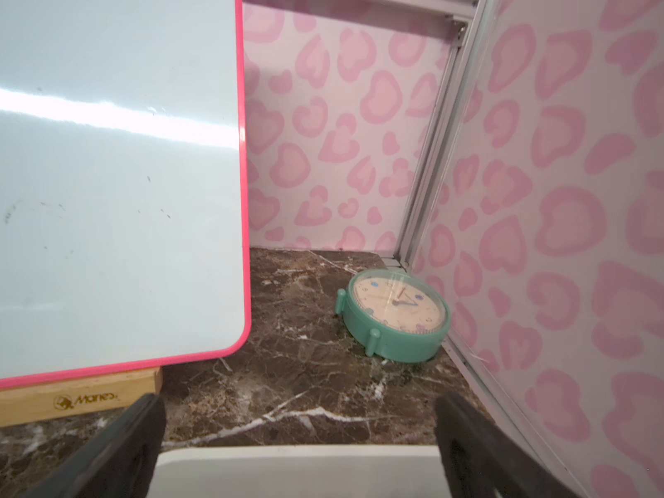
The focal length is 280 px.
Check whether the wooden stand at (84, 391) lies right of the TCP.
no
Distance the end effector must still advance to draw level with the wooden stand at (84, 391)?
2.5 inches.
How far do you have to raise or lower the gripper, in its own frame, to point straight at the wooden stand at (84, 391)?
Down: 3.0 inches.
